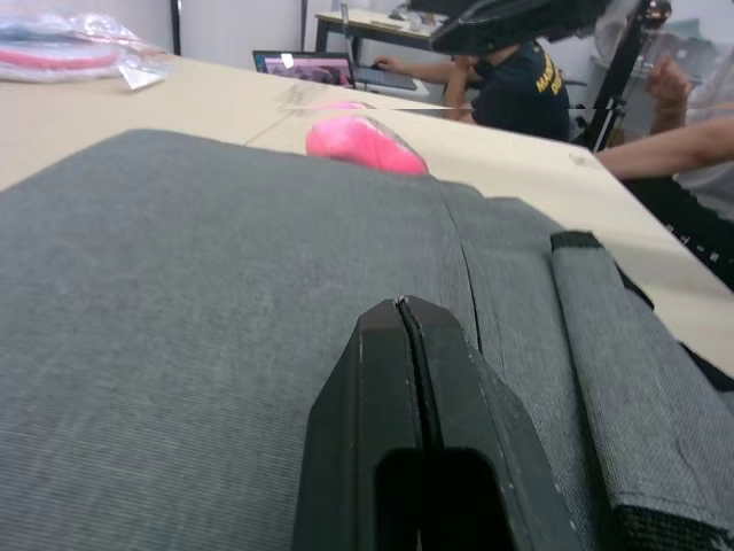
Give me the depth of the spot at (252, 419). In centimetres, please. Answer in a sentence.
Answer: From the viewpoint of this photo, the spot at (252, 419) is 9.6 cm away.
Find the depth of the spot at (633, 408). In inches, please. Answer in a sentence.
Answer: The depth of the spot at (633, 408) is 3.9 in.
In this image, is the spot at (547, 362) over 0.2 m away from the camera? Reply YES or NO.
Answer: NO
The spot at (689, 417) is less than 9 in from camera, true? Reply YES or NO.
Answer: YES
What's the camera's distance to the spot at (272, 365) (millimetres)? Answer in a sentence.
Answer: Seen from the camera, the spot at (272, 365) lies at a depth of 108 mm.
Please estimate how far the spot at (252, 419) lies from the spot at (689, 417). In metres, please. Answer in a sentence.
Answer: A straight line from the spot at (252, 419) to the spot at (689, 417) would be 0.097 m long.
